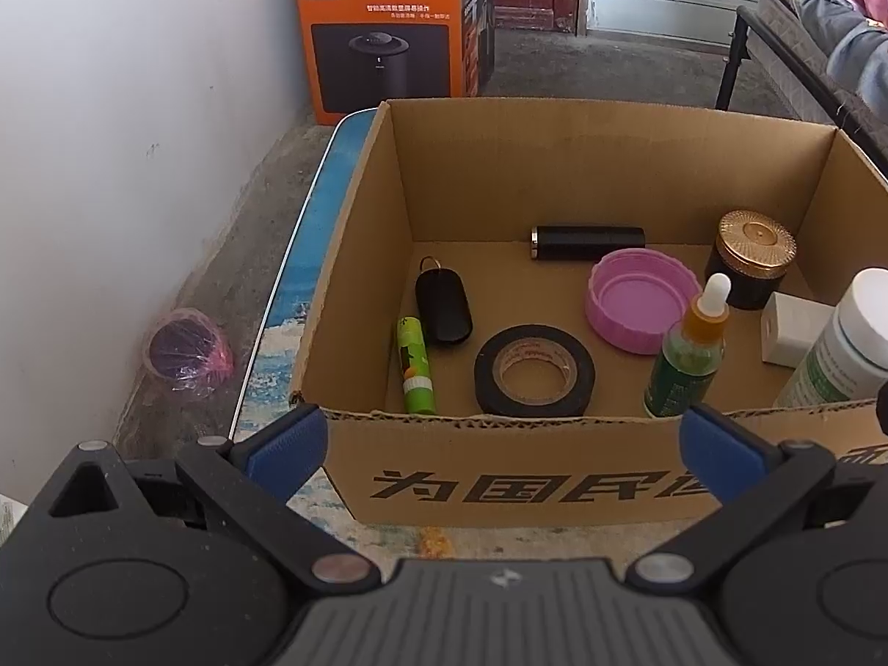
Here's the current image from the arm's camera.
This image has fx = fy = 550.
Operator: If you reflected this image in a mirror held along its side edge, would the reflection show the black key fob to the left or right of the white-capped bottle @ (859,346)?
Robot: Right
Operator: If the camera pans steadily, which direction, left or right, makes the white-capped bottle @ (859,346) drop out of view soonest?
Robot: Left
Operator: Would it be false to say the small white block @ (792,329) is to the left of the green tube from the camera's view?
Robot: Yes
